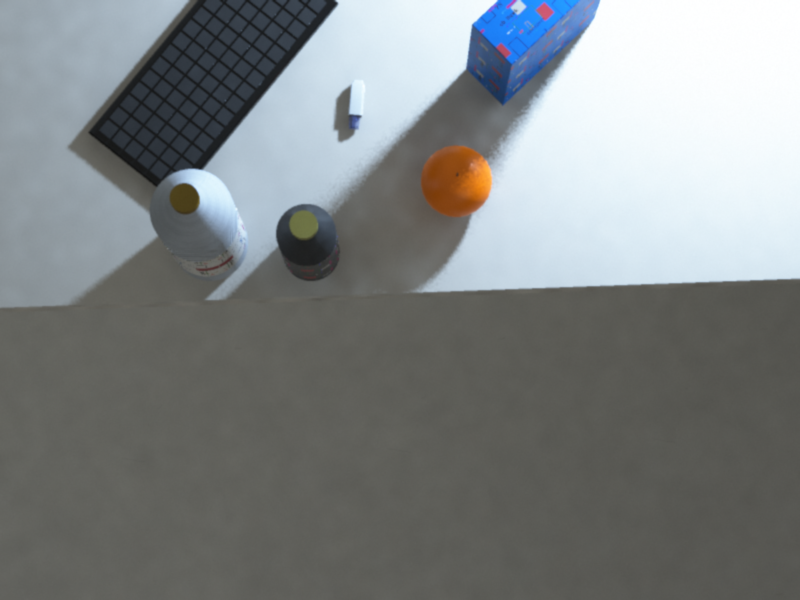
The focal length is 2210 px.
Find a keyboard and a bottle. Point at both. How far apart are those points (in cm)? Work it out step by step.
Keyboard: pixel (205, 82), depth: about 256.2 cm
Bottle: pixel (199, 224), depth: about 228.6 cm
Offset in the image plane: about 17.5 cm
Depth offset = 256.2 - 228.6 = 27.6 cm
Total distance = sqrt(offset in the image plane^2 + depth offset^2) = sqrt(17.5^2 + 27.6^2) = 32.7 cm
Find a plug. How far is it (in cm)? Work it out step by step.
Position in the image: (356, 103)
Edges: (353, 128), (358, 80)
Size in pixels = sqrt((358 - 353)^2 + (128 - 80)^2) = 48 px
True size: about 5.6 cm
Distance from the camera = focal length * true size / size in pixels = 2210 * 5.6 / 48 = 257.8 cm
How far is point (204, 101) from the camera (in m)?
2.563
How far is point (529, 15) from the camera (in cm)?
237.7
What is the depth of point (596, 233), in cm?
255.8
